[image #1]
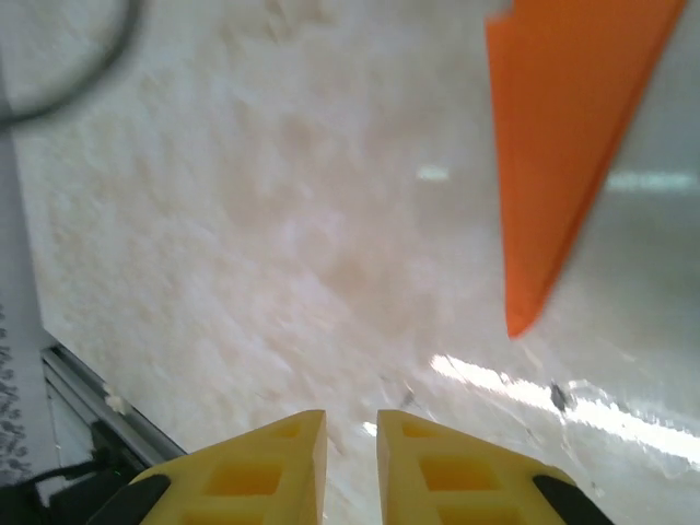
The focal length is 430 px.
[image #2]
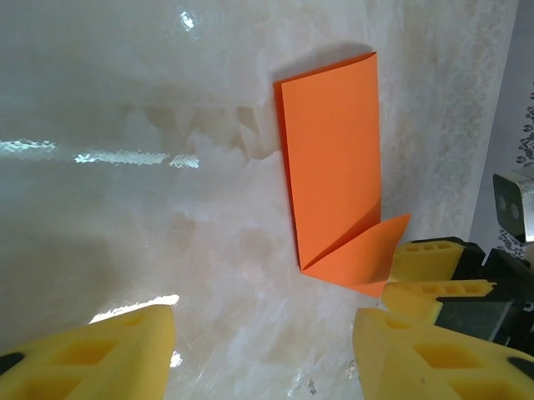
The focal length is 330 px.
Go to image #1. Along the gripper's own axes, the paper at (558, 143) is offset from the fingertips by fifty-seven millimetres right, fifty-two millimetres up and fifty-two millimetres forward.
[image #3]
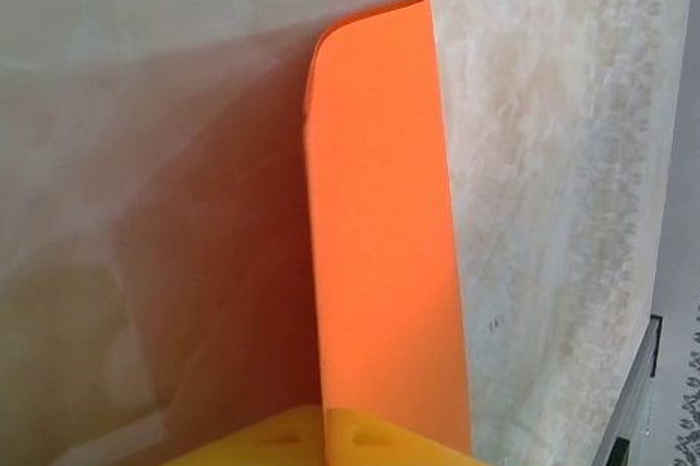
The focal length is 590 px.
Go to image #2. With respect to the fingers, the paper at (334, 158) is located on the right.
